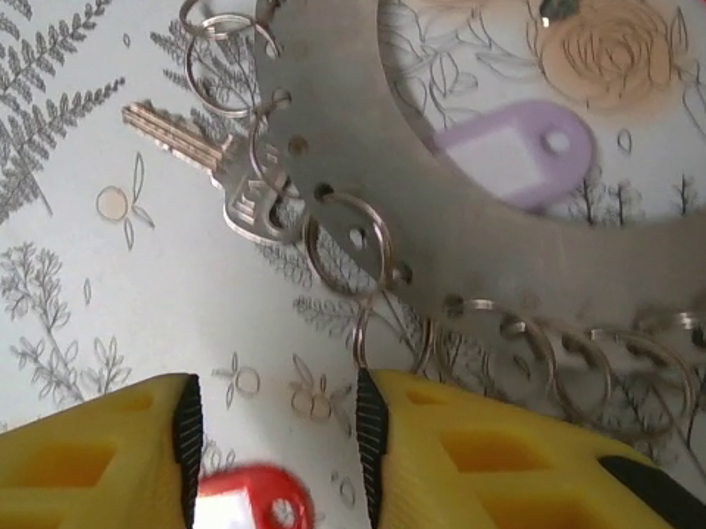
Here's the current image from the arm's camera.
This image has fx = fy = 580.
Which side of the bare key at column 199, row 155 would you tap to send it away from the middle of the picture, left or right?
right

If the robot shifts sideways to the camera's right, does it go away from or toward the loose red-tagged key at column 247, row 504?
away from

